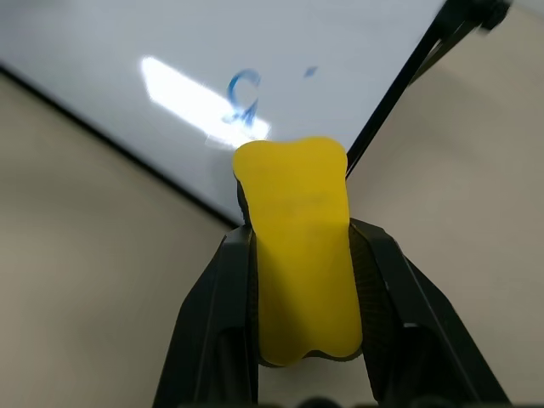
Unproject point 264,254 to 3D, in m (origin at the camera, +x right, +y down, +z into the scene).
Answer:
(-0.001, 0.014, 0.090)

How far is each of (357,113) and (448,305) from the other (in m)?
0.079

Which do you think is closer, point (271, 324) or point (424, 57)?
point (271, 324)

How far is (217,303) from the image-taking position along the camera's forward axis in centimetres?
6.5

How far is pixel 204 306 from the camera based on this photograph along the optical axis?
6.6 centimetres

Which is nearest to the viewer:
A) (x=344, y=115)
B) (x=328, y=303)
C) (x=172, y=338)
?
(x=172, y=338)

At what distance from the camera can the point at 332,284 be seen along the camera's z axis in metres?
0.088

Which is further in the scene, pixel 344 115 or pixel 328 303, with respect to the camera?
pixel 344 115

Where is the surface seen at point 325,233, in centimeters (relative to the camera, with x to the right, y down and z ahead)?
(1.6, 0.8, 9.3)

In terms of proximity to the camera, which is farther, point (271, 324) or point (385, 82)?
point (385, 82)

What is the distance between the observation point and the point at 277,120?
122 mm

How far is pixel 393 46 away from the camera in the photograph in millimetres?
125

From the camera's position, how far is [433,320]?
0.063 m

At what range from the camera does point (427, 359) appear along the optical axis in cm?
6.3

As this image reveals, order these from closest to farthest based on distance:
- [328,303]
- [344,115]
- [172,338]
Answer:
[172,338]
[328,303]
[344,115]

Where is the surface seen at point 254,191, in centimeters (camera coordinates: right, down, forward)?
(-0.4, -0.3, 9.8)

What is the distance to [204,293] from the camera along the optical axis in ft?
0.225

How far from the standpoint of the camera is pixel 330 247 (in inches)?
3.60

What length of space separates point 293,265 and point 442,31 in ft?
0.350

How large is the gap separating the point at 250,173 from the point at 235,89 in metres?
0.040
